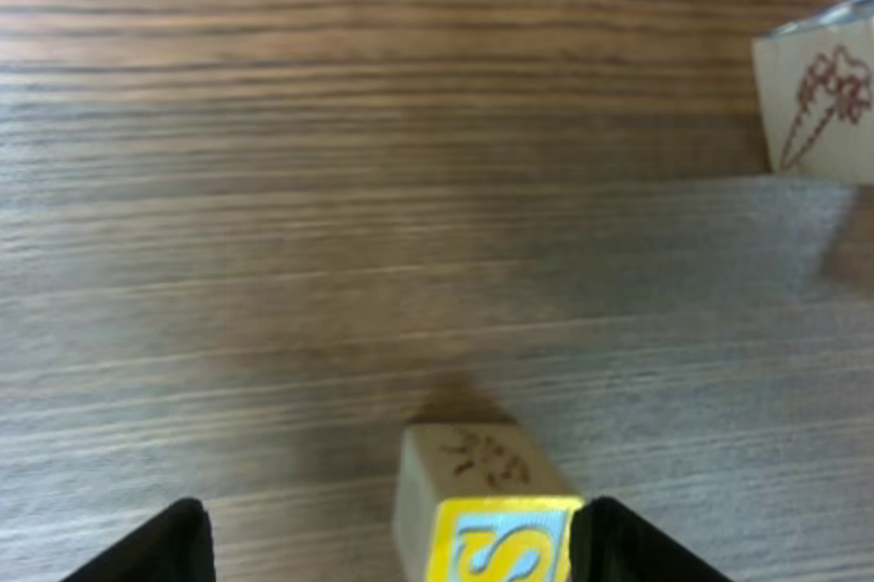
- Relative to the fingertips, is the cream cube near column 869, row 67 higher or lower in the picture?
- The cream cube near column 869, row 67 is higher in the picture.
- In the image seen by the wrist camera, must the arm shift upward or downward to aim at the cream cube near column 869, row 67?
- In the wrist camera image, pointing straight at the cream cube near column 869, row 67 requires the gripper to move up.
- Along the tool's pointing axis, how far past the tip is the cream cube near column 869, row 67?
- The gripper's remaining advance to be level with the cream cube near column 869, row 67 is 1.5 inches.
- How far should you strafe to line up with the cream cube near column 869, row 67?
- The off-center distance of the cream cube near column 869, row 67 from the gripper centerline is 3.2 inches to the right.
